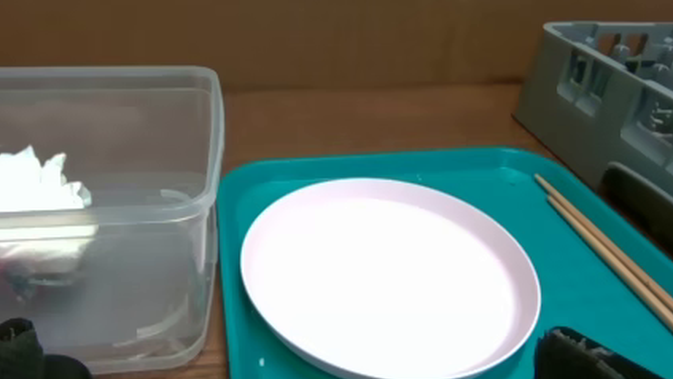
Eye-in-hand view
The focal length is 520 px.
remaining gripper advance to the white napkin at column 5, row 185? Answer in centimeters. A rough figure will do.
22 centimeters

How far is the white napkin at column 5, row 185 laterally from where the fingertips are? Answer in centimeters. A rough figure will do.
18 centimeters left

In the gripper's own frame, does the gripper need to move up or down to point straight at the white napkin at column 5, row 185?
Down

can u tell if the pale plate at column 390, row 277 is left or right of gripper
Right

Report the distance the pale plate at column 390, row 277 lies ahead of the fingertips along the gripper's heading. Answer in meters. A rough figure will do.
0.20 meters

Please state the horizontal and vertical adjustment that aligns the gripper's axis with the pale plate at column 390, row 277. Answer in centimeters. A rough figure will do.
7 centimeters right, 14 centimeters down

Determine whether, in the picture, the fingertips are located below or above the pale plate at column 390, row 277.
Below

